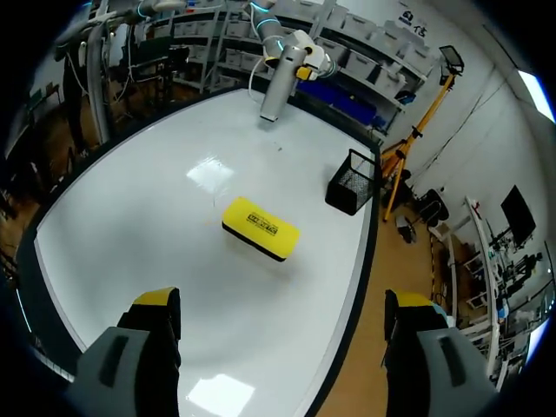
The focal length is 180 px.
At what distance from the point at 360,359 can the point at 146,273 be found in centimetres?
131.5

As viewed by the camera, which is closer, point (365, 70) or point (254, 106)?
point (254, 106)

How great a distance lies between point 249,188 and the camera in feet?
1.065

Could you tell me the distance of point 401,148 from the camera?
5.132 ft

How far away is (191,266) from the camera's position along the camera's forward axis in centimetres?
21.6

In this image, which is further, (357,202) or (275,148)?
(275,148)

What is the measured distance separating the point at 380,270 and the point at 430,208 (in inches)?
29.02

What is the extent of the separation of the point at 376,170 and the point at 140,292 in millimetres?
443

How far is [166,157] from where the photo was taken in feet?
1.001

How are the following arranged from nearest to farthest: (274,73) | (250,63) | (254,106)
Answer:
(274,73), (254,106), (250,63)

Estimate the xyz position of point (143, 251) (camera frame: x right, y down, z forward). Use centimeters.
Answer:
(-19.6, 5.5, 20.0)

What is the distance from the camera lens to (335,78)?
5.583 feet

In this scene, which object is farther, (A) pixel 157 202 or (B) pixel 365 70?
(B) pixel 365 70

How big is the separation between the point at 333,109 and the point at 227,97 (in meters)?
1.674

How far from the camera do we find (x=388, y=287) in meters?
1.233

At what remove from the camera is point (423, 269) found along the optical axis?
1.465 meters

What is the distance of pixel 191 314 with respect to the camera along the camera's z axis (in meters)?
0.181

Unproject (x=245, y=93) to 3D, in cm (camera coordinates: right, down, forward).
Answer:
(-14.5, -46.4, 59.3)

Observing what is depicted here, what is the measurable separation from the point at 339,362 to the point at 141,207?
15.30 inches

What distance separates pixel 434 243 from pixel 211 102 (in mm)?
2723

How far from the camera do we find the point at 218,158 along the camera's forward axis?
13.55 inches

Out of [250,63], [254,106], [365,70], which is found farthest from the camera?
[250,63]

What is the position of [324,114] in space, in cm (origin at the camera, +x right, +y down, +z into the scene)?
(17.5, -41.4, 67.7)
